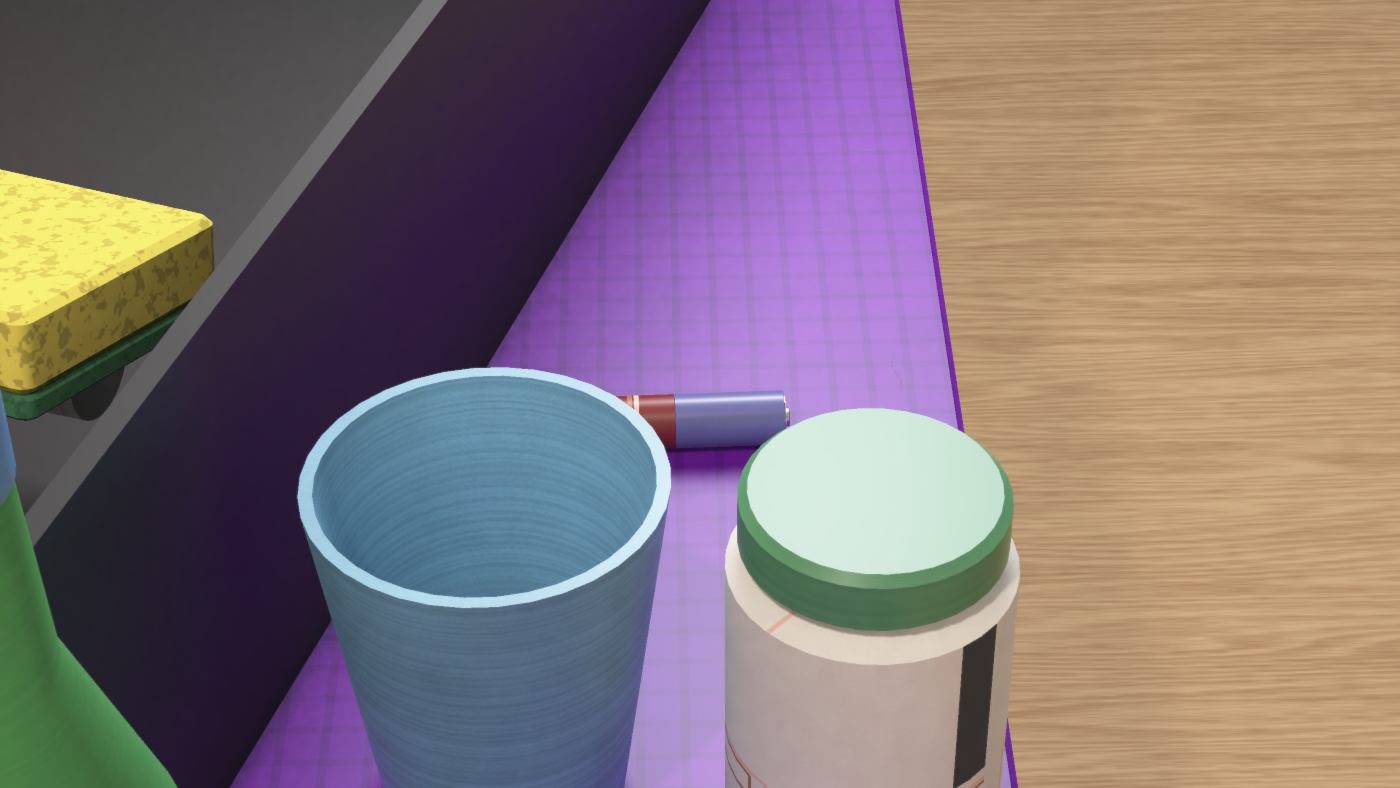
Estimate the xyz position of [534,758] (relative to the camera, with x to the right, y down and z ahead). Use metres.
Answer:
(-0.035, 0.077, 0.585)

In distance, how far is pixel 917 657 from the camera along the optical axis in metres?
0.545

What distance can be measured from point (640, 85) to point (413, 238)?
18.4cm

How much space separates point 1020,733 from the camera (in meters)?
1.825

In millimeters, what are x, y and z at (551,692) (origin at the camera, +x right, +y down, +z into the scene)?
(-31, 62, 572)

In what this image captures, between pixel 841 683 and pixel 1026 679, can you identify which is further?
pixel 1026 679

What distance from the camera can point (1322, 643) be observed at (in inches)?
74.44

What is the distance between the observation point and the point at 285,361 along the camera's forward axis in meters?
0.619

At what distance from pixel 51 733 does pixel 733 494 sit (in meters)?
0.326

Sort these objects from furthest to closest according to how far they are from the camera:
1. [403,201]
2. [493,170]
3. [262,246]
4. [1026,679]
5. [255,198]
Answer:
[1026,679] > [255,198] > [493,170] > [403,201] > [262,246]

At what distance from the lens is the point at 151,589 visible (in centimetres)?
57.2

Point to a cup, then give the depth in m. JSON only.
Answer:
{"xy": [491, 527], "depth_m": 0.627}

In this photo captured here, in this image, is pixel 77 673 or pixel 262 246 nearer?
pixel 77 673

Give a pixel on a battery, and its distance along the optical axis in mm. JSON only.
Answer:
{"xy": [713, 417], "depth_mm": 719}

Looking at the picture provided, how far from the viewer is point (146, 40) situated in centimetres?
88.7

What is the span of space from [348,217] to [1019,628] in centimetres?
131.6

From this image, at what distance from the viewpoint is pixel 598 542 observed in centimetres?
61.8

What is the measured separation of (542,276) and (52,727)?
15.60 inches

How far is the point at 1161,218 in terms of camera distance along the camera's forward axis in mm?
2293
